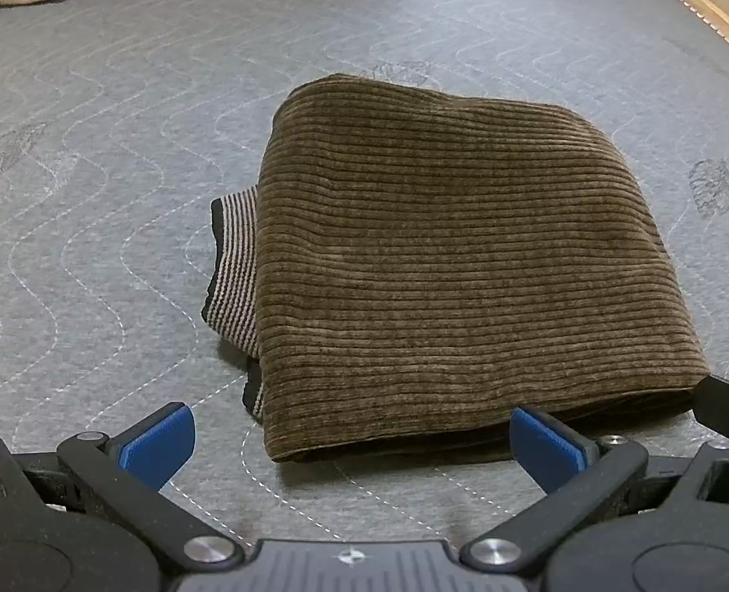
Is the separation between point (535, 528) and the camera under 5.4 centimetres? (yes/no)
no
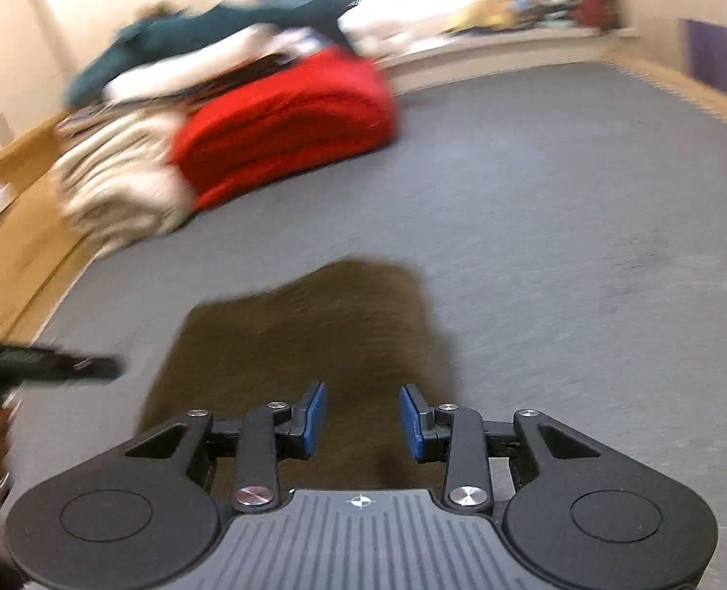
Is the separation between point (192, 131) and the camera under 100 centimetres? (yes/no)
yes
